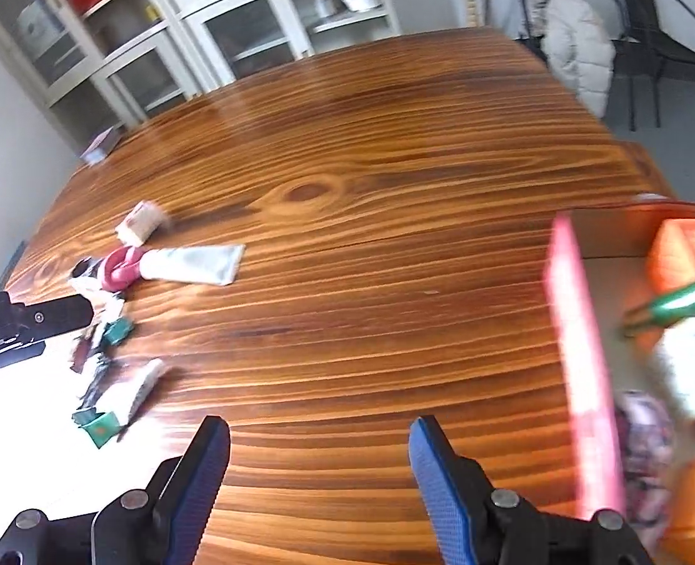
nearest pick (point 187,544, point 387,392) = point 187,544
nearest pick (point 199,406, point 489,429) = point 489,429
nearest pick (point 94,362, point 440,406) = point 440,406
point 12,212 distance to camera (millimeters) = 1181
